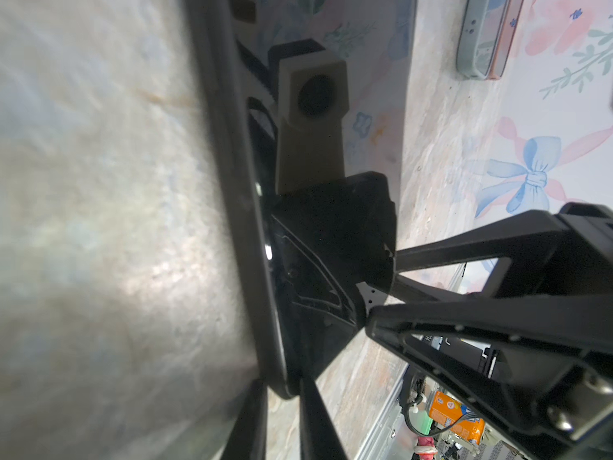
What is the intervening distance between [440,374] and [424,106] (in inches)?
5.25

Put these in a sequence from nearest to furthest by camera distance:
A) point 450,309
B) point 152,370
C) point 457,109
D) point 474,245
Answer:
point 152,370 < point 450,309 < point 474,245 < point 457,109

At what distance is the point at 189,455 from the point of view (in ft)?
0.242

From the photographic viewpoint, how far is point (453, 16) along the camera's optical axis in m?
0.171

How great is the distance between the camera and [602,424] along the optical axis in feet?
0.314

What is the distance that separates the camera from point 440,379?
11.8cm

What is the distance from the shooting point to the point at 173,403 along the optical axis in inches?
2.55

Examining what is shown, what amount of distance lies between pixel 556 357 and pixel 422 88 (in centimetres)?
12.7

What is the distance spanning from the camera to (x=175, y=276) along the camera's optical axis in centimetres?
5.7

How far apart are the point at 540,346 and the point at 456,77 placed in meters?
0.182

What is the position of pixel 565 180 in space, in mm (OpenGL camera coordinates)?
(452, 81, -536)

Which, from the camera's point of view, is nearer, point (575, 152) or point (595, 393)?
point (595, 393)

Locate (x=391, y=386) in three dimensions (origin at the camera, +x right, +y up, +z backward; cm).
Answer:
(8.8, -15.5, -30.0)

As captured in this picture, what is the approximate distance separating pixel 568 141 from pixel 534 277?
0.540m

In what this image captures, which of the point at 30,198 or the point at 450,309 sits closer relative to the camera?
the point at 30,198

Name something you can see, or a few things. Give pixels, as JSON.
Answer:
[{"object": "phone", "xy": [233, 151]}]

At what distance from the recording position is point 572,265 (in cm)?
12.2

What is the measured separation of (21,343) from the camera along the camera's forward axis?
3.8cm
